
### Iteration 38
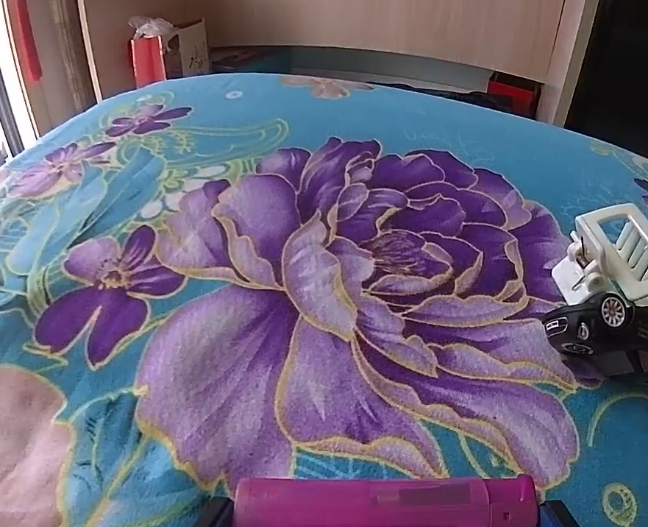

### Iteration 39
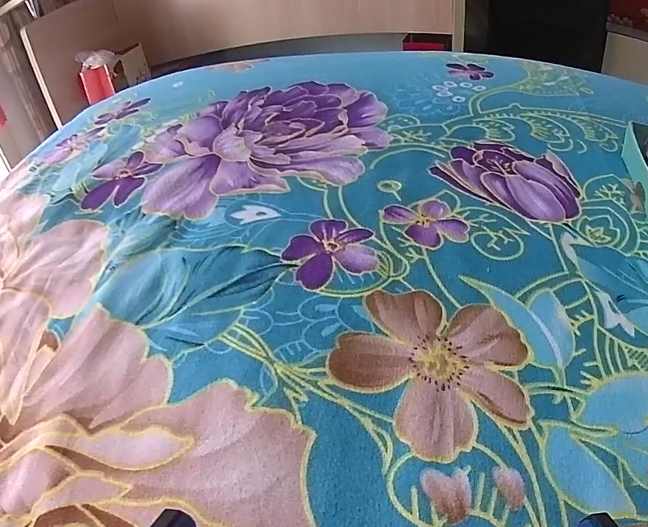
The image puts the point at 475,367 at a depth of 16.0cm.
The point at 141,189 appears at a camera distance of 30.7cm.
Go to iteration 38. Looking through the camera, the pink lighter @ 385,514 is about 9.7cm away.
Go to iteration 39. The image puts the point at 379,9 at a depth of 133.6cm.
